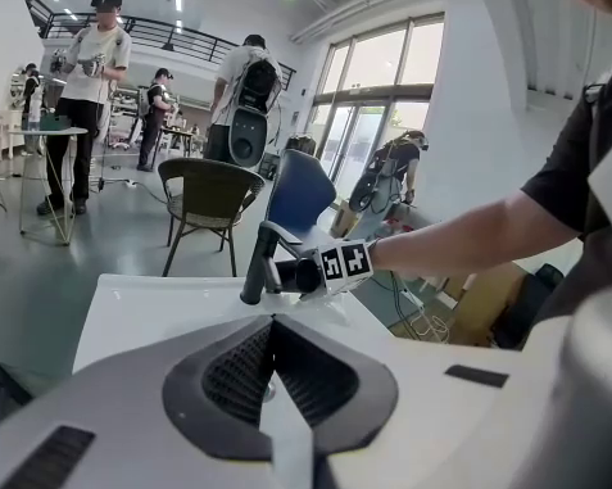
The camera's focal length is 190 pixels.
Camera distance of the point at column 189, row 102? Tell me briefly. 3.90 m.
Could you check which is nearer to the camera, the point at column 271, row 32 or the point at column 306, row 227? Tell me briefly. Looks like the point at column 306, row 227.
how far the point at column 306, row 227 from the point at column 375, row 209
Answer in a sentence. That's roughly 1.19 m.
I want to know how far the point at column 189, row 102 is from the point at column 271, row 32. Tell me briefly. ~3.32 m
